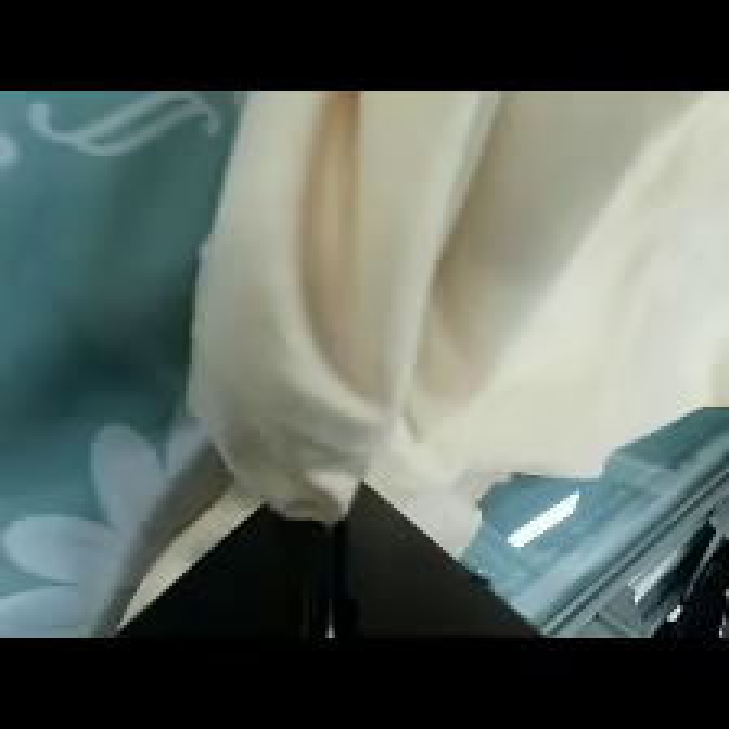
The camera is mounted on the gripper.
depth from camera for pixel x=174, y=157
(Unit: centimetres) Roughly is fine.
13 centimetres

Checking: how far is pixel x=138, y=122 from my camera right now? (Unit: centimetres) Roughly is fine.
12 centimetres

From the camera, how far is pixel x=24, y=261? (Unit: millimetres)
123 millimetres

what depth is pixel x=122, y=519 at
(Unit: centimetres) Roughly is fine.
17 centimetres

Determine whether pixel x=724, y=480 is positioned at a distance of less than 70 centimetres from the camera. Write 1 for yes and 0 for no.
1

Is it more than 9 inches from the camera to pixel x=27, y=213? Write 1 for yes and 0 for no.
0

